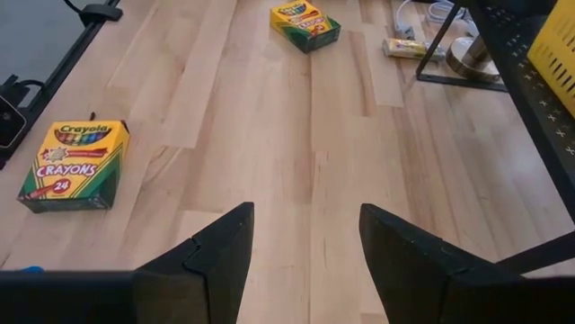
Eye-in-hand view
how far sideways is the yellow Crayola crayon box at (x=70, y=184) from the tool tip
(a) 22 centimetres left
(b) 22 centimetres right
(a) 22 centimetres left

Along the gripper's pointing direction, how far is the fingertip plane from the yellow Crayola crayon box at (x=70, y=184)?
(a) 16 centimetres
(b) 5 centimetres
(c) 27 centimetres
(d) 9 centimetres
(a) 16 centimetres

